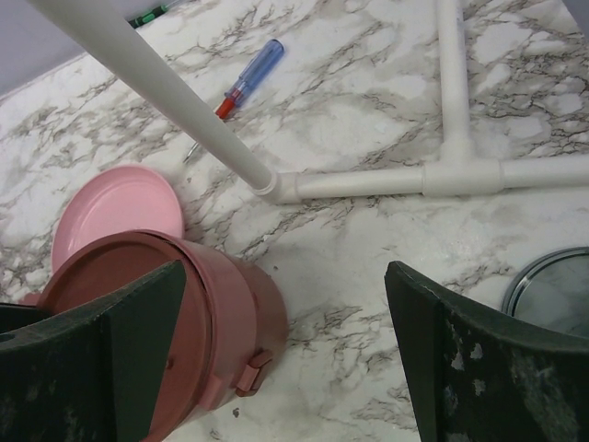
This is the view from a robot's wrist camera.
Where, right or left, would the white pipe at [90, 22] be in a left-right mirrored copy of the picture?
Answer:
Right.
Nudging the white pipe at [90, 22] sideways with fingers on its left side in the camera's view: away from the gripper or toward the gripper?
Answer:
Toward the gripper.
